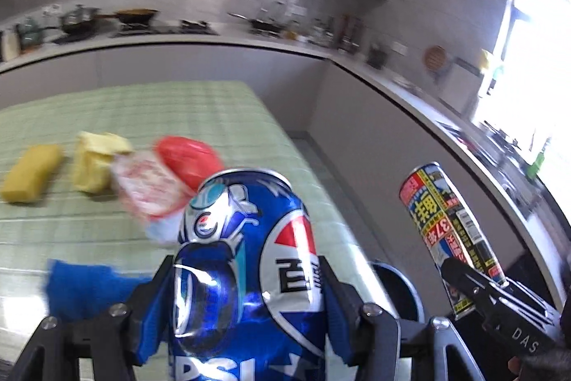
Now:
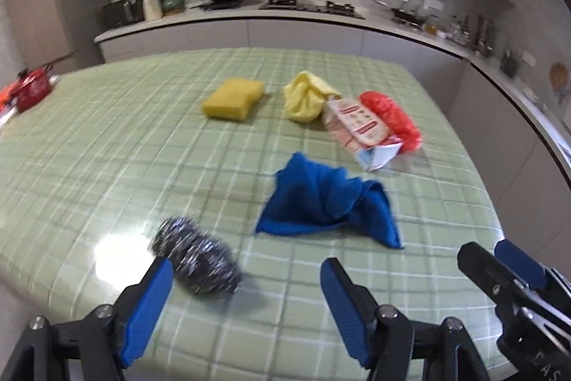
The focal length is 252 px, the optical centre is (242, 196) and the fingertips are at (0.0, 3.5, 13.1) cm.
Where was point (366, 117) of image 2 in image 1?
[159, 175]
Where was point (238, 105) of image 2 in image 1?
[25, 186]
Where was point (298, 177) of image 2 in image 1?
[60, 292]
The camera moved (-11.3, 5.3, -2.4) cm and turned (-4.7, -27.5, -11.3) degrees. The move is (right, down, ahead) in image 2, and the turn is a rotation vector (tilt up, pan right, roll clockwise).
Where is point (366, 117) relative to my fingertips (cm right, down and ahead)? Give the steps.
Same point in image 1: (159, 175)
Lens distortion: too large to triangulate
Depth by eye ≈ 28.2 cm
Right of the camera ≈ 15.9 cm
Down from the camera ≈ -10.1 cm
Offset = (right, down, depth) − fingertips = (15.9, -10.1, 28.2) − (0.0, 3.5, 13.1) = (15.9, -13.6, 15.1) cm
Between the fingers? no
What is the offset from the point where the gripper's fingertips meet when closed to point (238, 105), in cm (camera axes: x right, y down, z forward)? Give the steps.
Same point in image 1: (25, 186)
Lens distortion: too large to triangulate
Depth by eye ≈ 32.9 cm
Right of the camera ≈ -0.5 cm
Down from the camera ≈ -12.4 cm
Offset = (right, down, depth) − fingertips = (-0.5, -12.4, 32.9) − (0.0, 3.5, 13.1) = (-0.5, -15.9, 19.8) cm
Between the fingers? no
